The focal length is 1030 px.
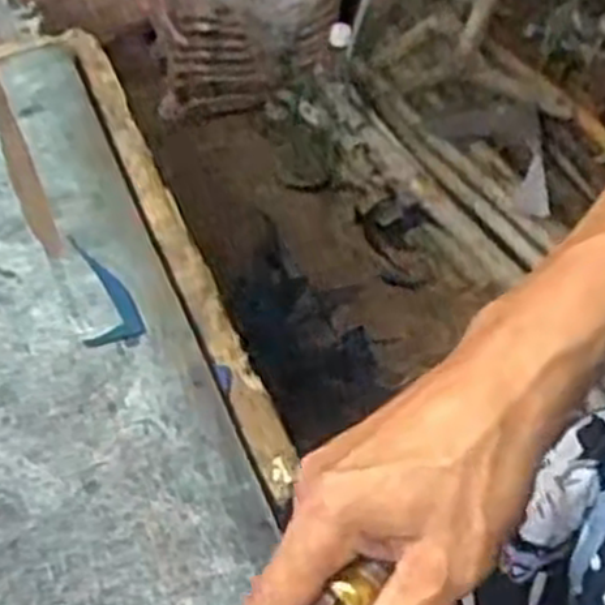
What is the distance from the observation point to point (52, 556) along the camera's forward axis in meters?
0.42

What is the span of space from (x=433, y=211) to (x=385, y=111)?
0.724 ft

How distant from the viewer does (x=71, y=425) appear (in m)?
0.46

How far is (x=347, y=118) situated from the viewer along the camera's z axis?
1.85m

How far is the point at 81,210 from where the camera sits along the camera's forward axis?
0.52 m

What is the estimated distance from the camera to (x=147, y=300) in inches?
19.46

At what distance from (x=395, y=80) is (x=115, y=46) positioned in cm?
52.8

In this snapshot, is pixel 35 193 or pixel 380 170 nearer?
pixel 35 193

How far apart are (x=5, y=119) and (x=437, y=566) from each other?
343 mm

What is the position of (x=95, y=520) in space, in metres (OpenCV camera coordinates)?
(-0.088, 0.093, 0.428)

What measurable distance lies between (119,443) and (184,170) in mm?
1422

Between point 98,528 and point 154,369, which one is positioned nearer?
point 98,528

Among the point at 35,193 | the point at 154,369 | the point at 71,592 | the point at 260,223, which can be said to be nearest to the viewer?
the point at 71,592

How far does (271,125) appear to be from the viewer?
6.131 ft

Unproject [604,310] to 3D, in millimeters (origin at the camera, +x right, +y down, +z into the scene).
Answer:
(100, 4, 358)

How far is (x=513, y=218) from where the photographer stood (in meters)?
1.73

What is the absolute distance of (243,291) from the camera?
1674 millimetres

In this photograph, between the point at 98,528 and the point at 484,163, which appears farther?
the point at 484,163

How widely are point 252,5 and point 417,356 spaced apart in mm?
636

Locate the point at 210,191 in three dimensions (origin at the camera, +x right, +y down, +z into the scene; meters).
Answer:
(-0.160, -0.190, 1.804)

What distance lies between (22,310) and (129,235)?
68 millimetres

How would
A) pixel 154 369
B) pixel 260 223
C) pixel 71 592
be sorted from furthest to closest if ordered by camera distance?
pixel 260 223, pixel 154 369, pixel 71 592

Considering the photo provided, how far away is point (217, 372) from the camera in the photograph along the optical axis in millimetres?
482
